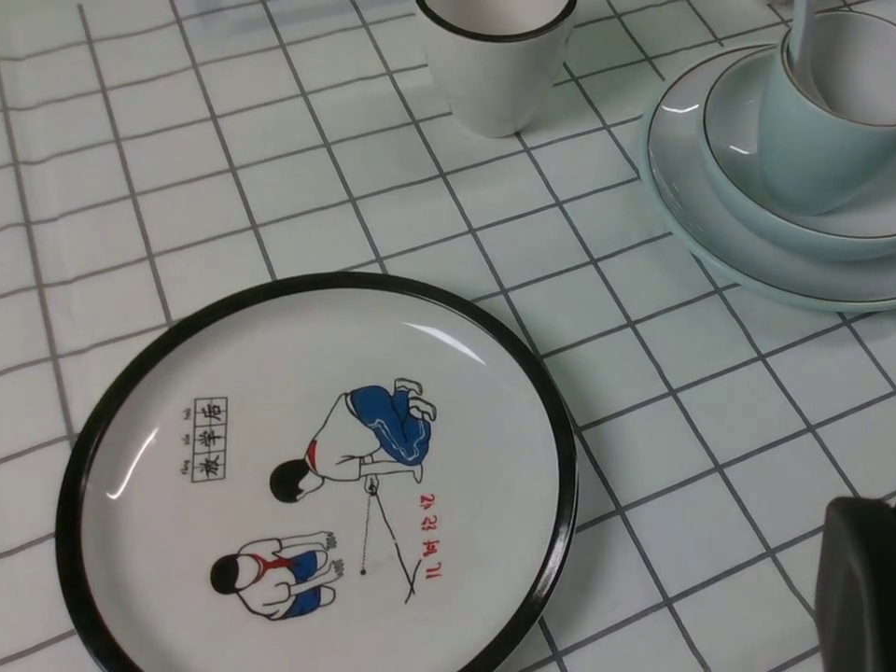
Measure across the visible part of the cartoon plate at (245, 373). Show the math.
Physical size ≈ 18.8 cm
Edge pixels: (65, 471), (576, 471)
Size in pixels = 576 - 65 = 511 px
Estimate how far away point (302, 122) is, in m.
0.441
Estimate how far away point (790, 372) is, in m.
0.384
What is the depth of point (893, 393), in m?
0.382
